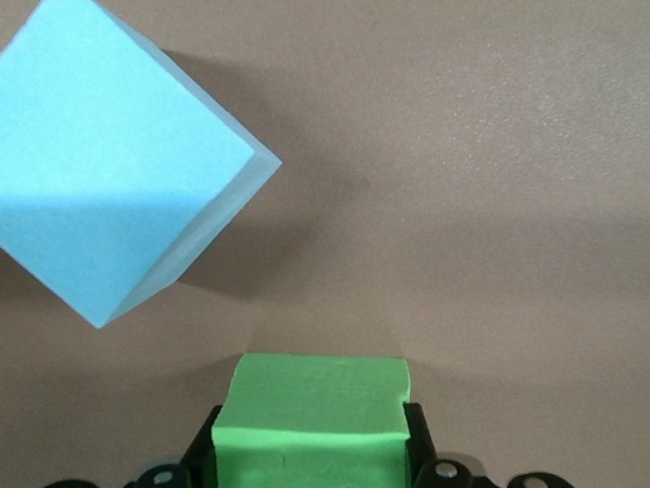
Prompt: the depth at the spot at pixel [523, 377]? Tell me briefly.
Response: Depth: 18.5 centimetres.

Prompt: Where along the depth axis is the spot at pixel [223, 131], counting from the camera? Tell me briefly.
Response: 11.6 centimetres from the camera.

Prompt: Can you see whether the spot at pixel [192, 416] or the spot at pixel [157, 483] is farther from the camera? Tell me briefly.
Response: The spot at pixel [192, 416], I'd say.

Prompt: Who is nearer to the camera, the spot at pixel [42, 330] or the spot at pixel [185, 76]? Answer in a sentence.
Response: The spot at pixel [185, 76] is closer.

Prompt: What distance is the spot at pixel [297, 189] from the camera at? Tell me briefly.
Response: Maybe 17.8 centimetres.

Prompt: Measure how far the spot at pixel [185, 76] and the spot at pixel [157, 483] are from each other. Answer in a sentence.
Response: My estimate is 11.4 centimetres.

